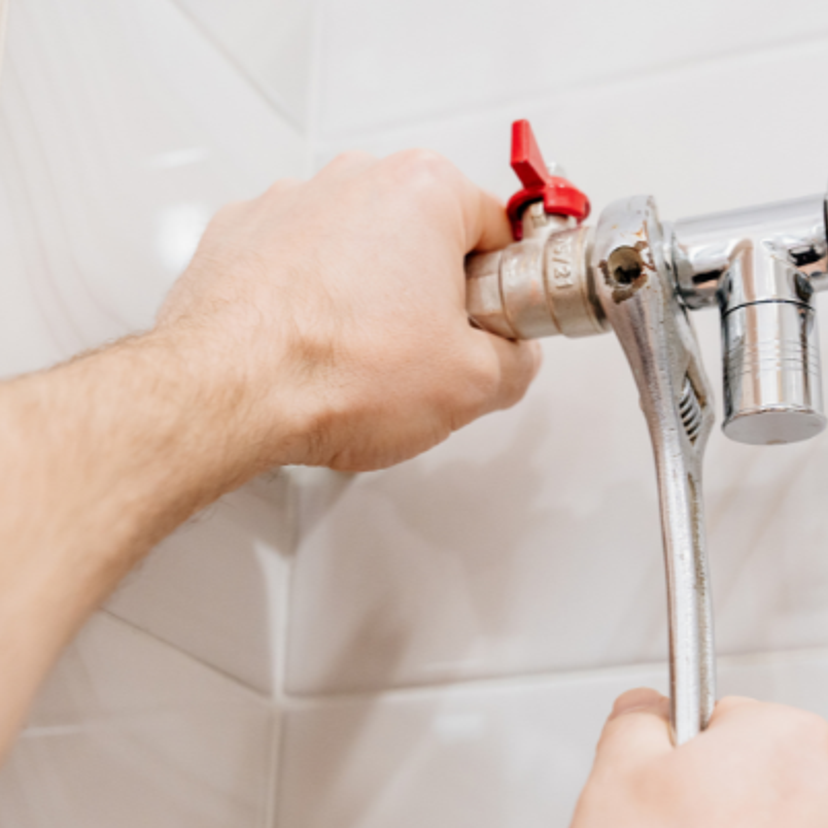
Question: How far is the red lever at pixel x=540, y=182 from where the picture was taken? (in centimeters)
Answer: about 54.0cm

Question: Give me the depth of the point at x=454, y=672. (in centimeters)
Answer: about 59.3cm

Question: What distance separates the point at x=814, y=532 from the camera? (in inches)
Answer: about 22.0in

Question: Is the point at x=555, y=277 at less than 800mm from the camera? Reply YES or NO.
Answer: YES

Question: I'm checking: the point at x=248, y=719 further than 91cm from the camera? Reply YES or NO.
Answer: NO

